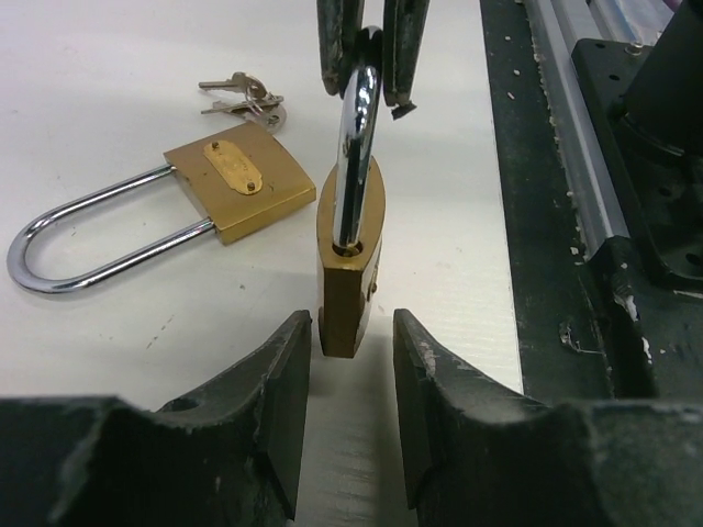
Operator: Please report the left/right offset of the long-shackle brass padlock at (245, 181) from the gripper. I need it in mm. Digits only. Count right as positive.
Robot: -44
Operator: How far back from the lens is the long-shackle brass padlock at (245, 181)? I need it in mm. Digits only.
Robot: 179
